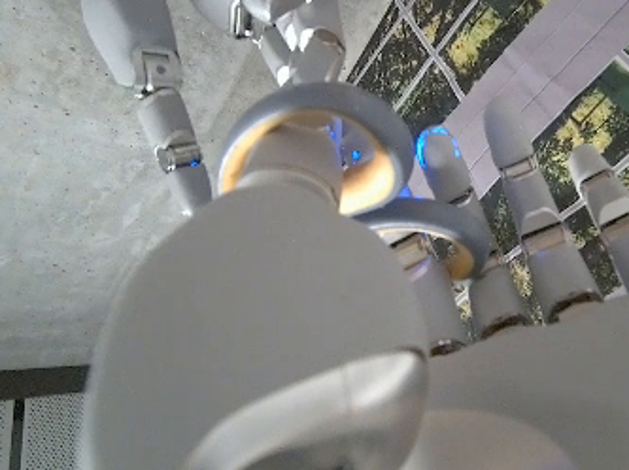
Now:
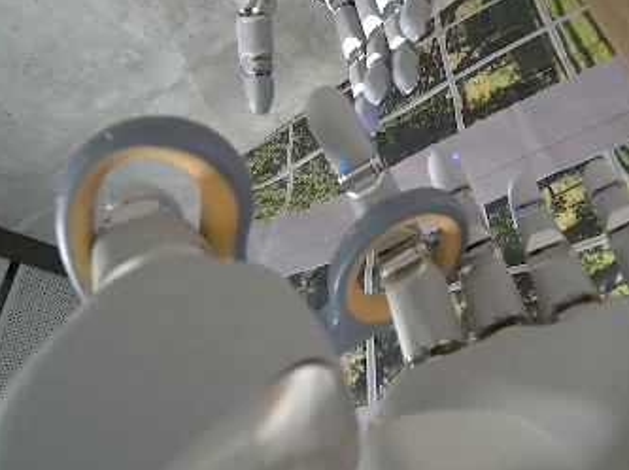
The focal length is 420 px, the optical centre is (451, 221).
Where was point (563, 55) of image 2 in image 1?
out of view
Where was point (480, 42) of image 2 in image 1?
[448, 3]
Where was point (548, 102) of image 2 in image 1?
[539, 32]
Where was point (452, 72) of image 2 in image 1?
[432, 46]
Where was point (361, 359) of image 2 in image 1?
hidden
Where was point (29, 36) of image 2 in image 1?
[43, 189]
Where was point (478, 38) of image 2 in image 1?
[445, 0]
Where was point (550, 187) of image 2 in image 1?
[573, 117]
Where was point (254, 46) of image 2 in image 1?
moved
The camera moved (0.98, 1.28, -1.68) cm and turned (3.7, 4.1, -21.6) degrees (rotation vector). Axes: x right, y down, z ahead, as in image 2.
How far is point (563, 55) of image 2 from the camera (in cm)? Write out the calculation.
Same point in image 1: out of view, so can't triangulate
Depth ≈ 70.7 cm
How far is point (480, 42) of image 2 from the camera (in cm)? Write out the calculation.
Same point in image 1: (448, 3)
Lens distortion: small, but non-square pixels can throw off triangulation
Depth ≈ 80.8 cm
